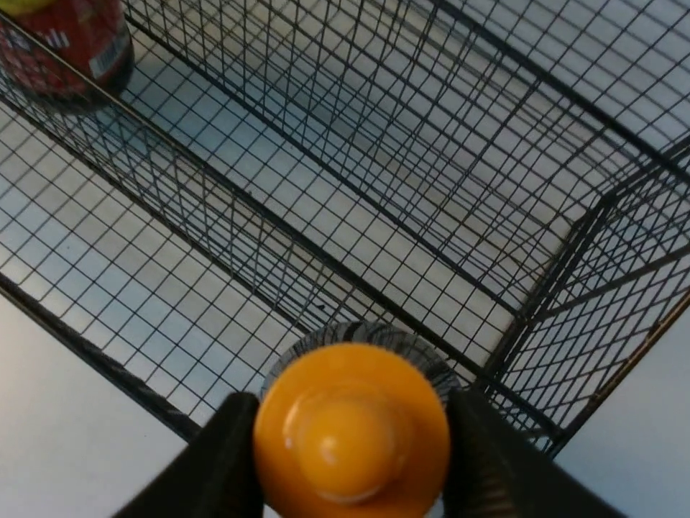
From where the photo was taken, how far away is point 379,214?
15.68 inches

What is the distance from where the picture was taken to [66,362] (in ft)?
1.150

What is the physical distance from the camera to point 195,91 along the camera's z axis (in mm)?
412

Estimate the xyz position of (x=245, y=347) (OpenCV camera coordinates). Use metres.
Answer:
(-0.056, 0.050, 0.365)

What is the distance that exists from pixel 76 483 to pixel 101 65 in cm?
21.6

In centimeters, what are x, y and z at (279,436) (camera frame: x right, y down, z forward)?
(-1.0, 2.6, 9.4)

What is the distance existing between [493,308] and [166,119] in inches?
9.06

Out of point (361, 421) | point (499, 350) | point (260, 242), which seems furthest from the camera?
point (499, 350)

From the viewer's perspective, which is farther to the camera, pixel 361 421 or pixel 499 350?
pixel 499 350

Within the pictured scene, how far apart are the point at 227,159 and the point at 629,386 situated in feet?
0.909

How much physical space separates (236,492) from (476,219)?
33.8 cm

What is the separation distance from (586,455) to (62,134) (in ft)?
1.192

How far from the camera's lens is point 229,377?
1.174 ft

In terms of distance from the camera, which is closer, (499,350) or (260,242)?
(260,242)

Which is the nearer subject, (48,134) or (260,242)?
(260,242)

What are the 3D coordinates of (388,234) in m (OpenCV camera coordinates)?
(0.026, -0.015, 0.397)

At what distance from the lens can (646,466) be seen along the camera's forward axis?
378 mm

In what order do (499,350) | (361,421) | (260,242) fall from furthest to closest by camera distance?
(499,350), (260,242), (361,421)

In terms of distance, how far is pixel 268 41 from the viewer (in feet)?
1.410

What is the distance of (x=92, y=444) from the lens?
338 mm

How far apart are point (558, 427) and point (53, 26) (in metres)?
0.279

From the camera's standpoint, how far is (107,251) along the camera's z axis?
38.1 centimetres

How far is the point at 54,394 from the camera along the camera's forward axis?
0.344 meters
